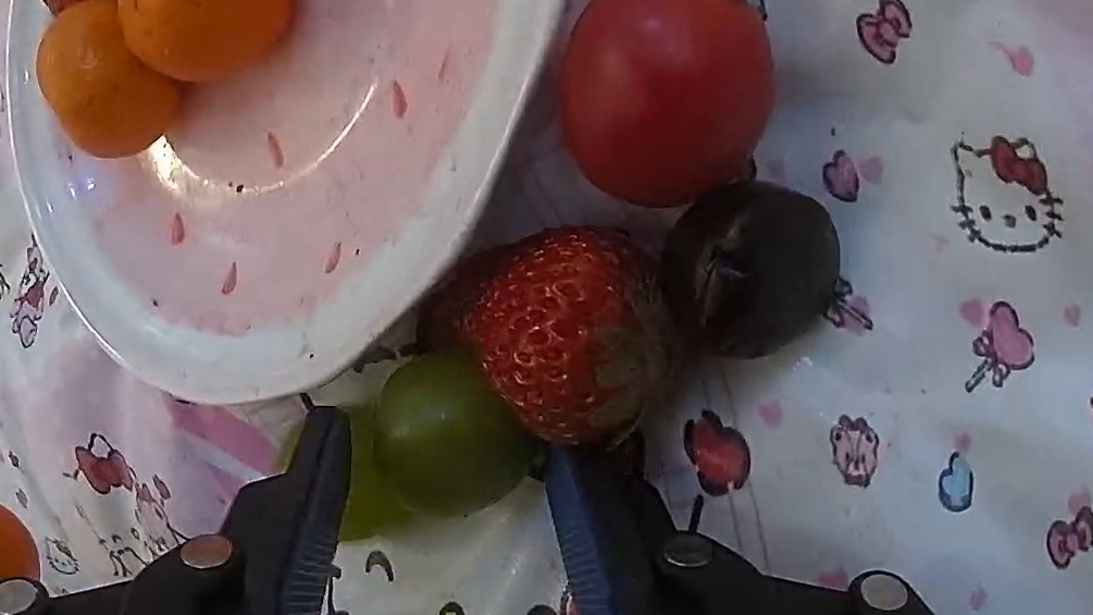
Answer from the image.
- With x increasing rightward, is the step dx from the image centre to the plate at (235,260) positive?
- no
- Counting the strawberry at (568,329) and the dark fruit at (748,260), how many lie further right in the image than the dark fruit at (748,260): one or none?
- none
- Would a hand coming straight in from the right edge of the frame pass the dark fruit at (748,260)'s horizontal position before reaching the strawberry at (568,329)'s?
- yes
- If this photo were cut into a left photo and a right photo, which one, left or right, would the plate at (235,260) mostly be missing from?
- right
